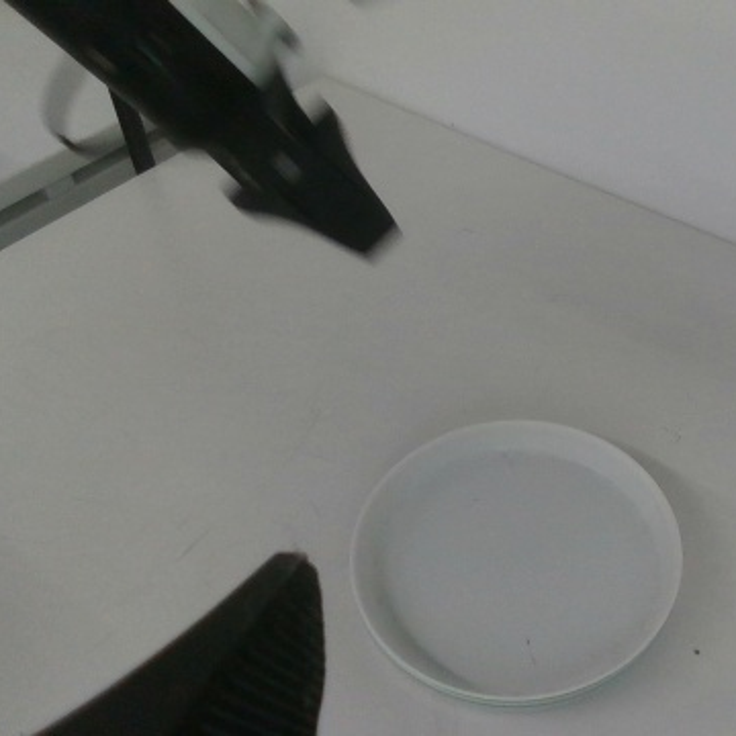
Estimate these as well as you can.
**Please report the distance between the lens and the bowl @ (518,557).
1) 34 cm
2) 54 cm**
2)

